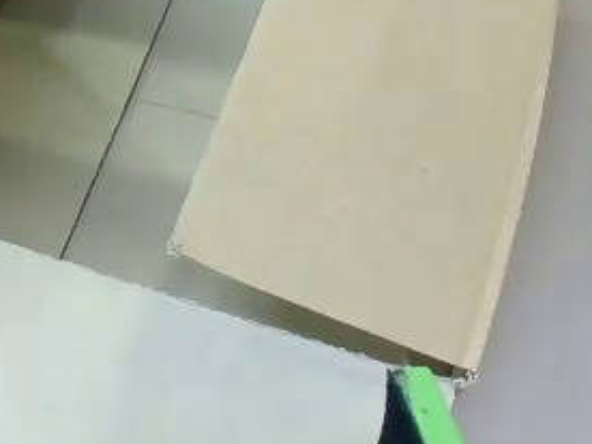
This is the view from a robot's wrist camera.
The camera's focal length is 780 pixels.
viewer distance to point (x=485, y=52) (inches) = 12.2
viewer distance to point (x=123, y=206) (inches) = 16.8
viewer distance to point (x=327, y=367) (inches) = 11.5
viewer distance to point (x=485, y=241) (inches) = 11.5
